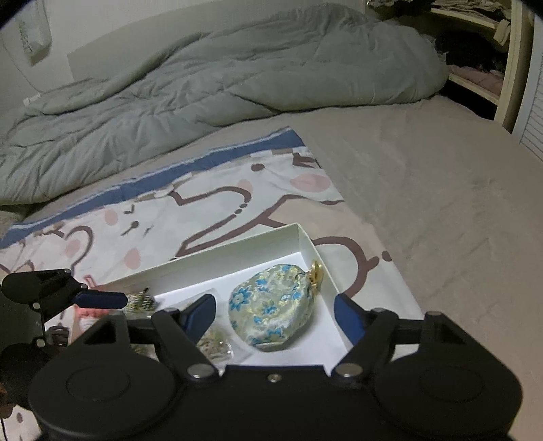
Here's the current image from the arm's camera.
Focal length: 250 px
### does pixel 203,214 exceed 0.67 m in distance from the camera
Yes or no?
no

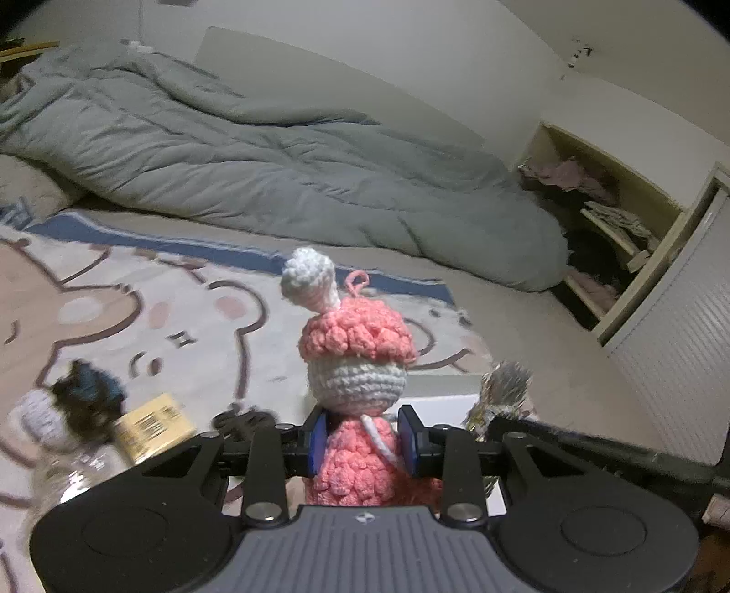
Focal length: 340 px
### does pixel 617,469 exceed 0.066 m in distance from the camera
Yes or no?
yes

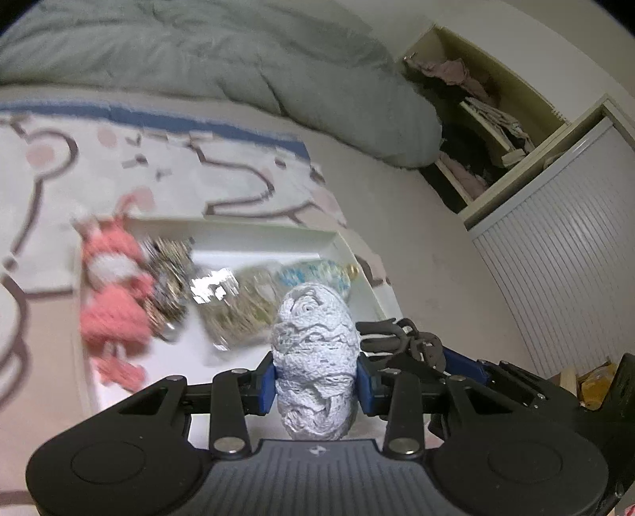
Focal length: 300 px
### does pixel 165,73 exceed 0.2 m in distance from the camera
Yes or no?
yes

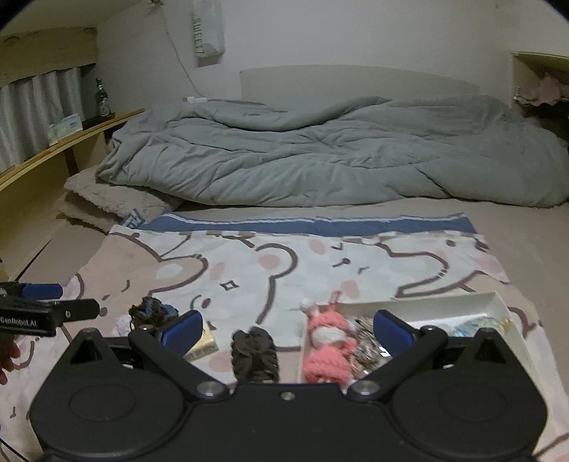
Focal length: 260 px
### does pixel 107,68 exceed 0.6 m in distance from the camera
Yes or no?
yes

